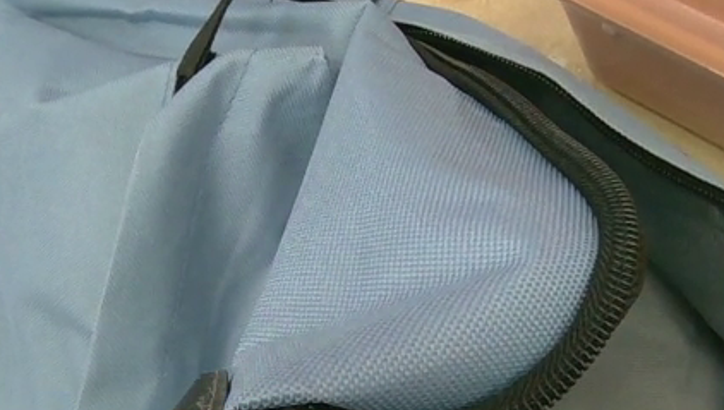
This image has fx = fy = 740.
### Is the spot at pixel (168, 33) or is the spot at pixel (577, 319) the farther one from the camera?
The spot at pixel (168, 33).

### Measure the straight-line distance from the spot at pixel (723, 86) to the spot at pixel (603, 81).
85 millimeters.

### Depth of the spot at pixel (723, 86) from the viewer?
261 millimeters.

### So how far away from us is the spot at pixel (404, 64) in this picture?
193 millimeters.

### What is the depth value of the spot at pixel (210, 138)?
225 millimeters.

